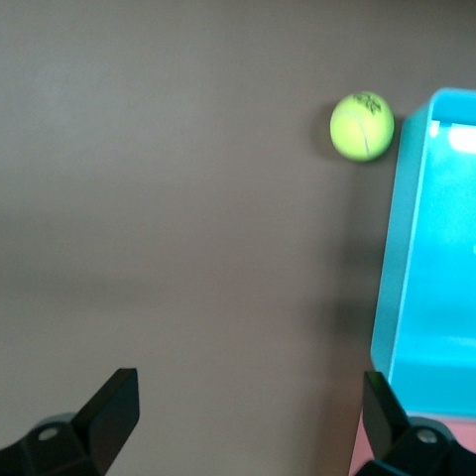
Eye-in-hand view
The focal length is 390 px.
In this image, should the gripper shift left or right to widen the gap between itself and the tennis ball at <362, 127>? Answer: Left
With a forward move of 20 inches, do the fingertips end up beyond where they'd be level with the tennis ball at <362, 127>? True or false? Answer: True
